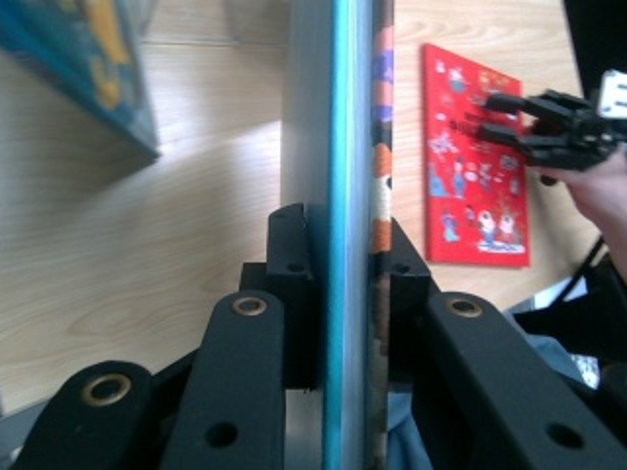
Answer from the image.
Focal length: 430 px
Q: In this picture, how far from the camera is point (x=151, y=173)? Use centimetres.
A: 31.6 centimetres
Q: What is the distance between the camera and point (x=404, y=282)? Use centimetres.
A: 8.0 centimetres
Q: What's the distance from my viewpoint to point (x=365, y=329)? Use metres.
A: 0.074 metres
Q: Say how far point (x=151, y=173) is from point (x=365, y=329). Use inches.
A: 11.1 inches
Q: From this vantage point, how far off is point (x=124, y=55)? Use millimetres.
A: 242 millimetres
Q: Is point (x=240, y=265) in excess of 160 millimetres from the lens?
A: yep
